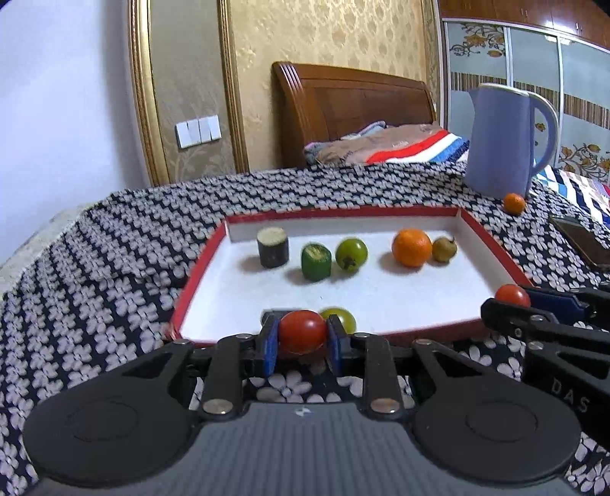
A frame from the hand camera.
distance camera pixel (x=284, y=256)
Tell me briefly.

Pixel (x=284, y=256) appears at a camera distance of 31 cm.

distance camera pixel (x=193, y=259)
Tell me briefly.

Pixel (x=193, y=259) appears at a camera distance of 34 cm.

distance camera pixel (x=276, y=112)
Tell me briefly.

Pixel (x=276, y=112) appears at a camera distance of 119 cm.

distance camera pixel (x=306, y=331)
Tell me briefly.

Pixel (x=306, y=331) appears at a camera distance of 13 cm.

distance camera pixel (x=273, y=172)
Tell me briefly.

Pixel (x=273, y=172) appears at a camera distance of 64 cm.

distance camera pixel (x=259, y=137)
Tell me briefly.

Pixel (x=259, y=137) appears at a camera distance of 117 cm.

